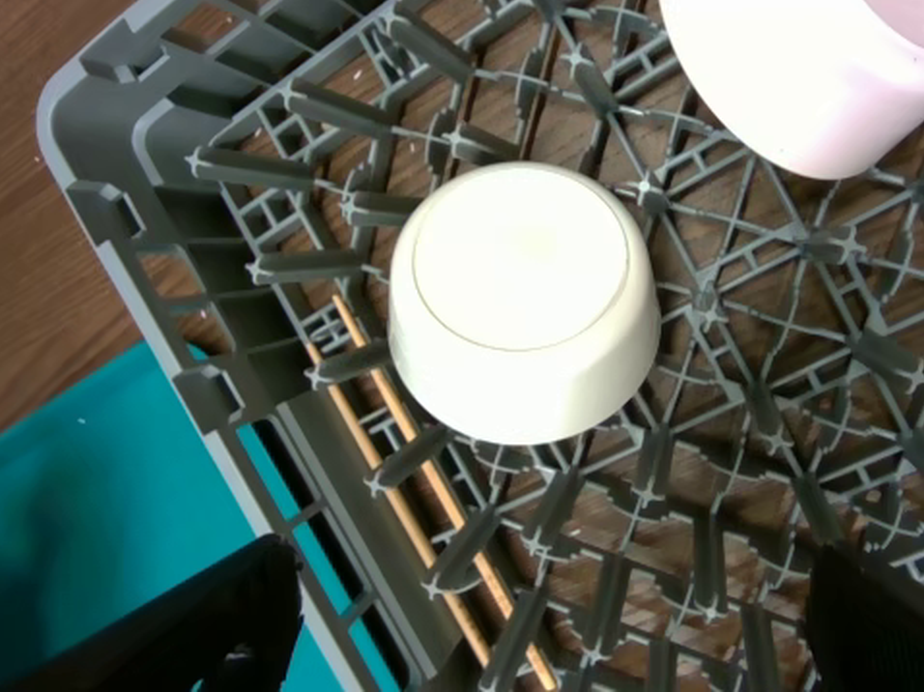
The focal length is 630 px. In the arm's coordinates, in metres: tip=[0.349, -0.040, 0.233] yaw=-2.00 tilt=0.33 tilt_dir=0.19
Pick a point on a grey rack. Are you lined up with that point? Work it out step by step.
Grey rack: pixel (244, 161)
Where the gripper would land: (630, 374)
Error right in the image ≈ -0.182 m
Error up in the image ≈ 0.086 m
Image right, in the arm's axes = (cos(yaw), sin(yaw)) = (cos(-2.00), sin(-2.00)) = (-0.416, -0.909)
Image up, in the arm's axes = (-sin(yaw), cos(yaw)) = (0.909, -0.416)
Move = error right × image right + error up × image up = -0.182 × (-0.416, -0.909) + 0.086 × (0.909, -0.416) = (0.154, 0.130) m
Goal = tip + move = (0.349, -0.040) + (0.154, 0.130) = (0.503, 0.090) m
Length of the move = √(0.154² + 0.130²) = 0.202 m
Lined up (within 0.02 m)? 0.202 ≥ 0.02, so no
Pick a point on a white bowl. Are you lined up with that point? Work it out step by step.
White bowl: pixel (524, 312)
Where the gripper would land: (630, 374)
Error right in the image ≈ -0.036 m
Error up in the image ≈ 0.024 m
Image right, in the arm's axes = (cos(yaw), sin(yaw)) = (cos(-2.00), sin(-2.00)) = (-0.416, -0.909)
Image up, in the arm's axes = (-sin(yaw), cos(yaw)) = (0.909, -0.416)
Move = error right × image right + error up × image up = -0.036 × (-0.416, -0.909) + 0.024 × (0.909, -0.416) = (0.037, 0.023) m
Goal = tip + move = (0.349, -0.040) + (0.037, 0.023) = (0.386, -0.017) m
Length of the move = √(0.037² + 0.023²) = 0.044 m
Lined up (within 0.02 m)? 0.044 ≥ 0.02, so no
